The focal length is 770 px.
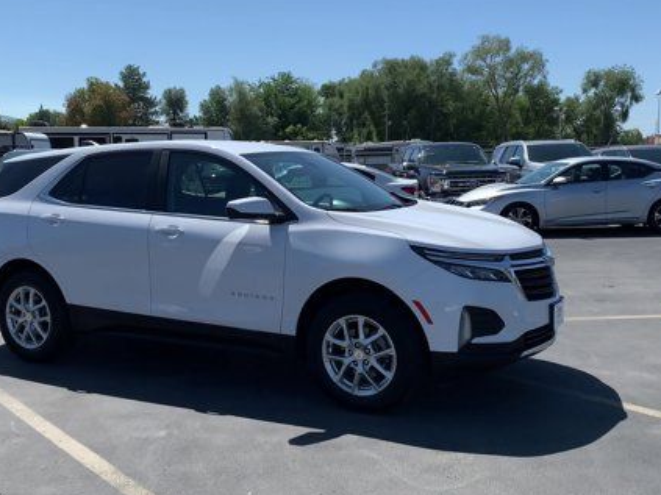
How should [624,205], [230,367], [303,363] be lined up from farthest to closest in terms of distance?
[624,205] → [230,367] → [303,363]

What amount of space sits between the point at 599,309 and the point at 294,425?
184 inches

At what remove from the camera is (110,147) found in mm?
6129

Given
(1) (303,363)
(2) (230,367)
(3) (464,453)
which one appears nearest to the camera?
(3) (464,453)

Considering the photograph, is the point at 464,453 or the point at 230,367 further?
the point at 230,367

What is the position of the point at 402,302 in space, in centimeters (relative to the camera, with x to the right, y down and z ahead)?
(44, 33, 474)

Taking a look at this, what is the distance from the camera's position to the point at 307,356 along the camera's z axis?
5.08m

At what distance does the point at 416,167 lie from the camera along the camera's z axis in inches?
794

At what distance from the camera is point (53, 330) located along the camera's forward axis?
605 centimetres

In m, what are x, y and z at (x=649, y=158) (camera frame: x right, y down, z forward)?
(8.02, -2.24, 19.61)

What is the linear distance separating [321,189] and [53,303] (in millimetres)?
2360

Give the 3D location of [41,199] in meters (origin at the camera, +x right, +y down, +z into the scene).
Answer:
(-2.35, -0.39, 6.19)

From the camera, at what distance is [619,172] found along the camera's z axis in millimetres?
15271

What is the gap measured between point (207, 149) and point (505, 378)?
9.17 ft

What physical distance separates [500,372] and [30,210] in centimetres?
394

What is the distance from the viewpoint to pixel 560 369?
19.7 ft

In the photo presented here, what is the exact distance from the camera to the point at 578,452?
173 inches

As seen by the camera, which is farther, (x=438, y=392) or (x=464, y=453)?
(x=438, y=392)

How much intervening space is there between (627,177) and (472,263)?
11.8 metres

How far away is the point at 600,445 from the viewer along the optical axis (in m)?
4.49

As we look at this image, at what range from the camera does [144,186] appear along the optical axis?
5.79 metres

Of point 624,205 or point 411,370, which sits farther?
point 624,205

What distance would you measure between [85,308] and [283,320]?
5.81 ft
